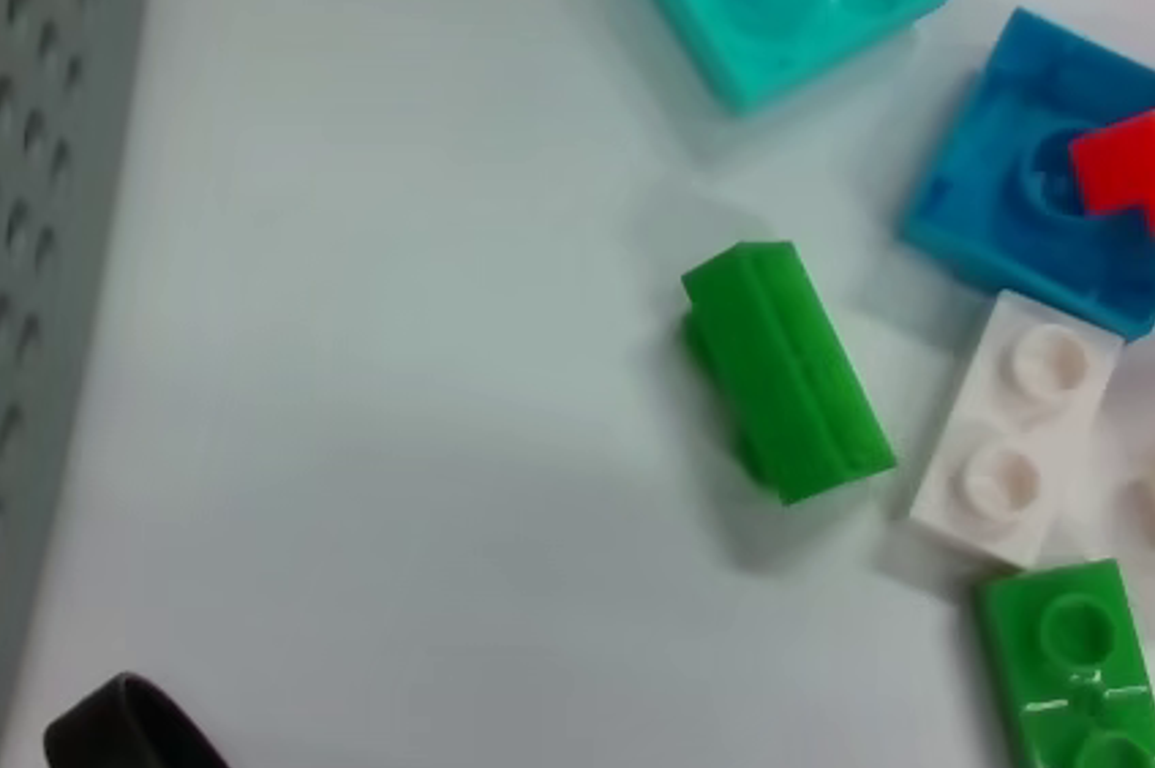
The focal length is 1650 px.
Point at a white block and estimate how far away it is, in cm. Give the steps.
Location: (1009, 453)
Endpoints: (969, 549), (1065, 315)
Size in the image = sqrt((1065 - 969)**2 + (549 - 315)**2) = 253 px
Actual size ~ 3.1 cm
Depth = focal length * actual size / size in the image = 1650 * 3.1 / 253 = 20.2 cm
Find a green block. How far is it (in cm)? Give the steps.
Location: (1058, 627)
Endpoints: (1006, 724), (1151, 687)
Size in the image = sqrt((1151 - 1006)**2 + (724 - 687)**2) = 150 px
Actual size ~ 1.7 cm
Depth = focal length * actual size / size in the image = 1650 * 1.7 / 150 = 18.7 cm
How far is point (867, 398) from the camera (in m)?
0.203
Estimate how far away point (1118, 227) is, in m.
0.205
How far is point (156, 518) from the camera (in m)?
0.216
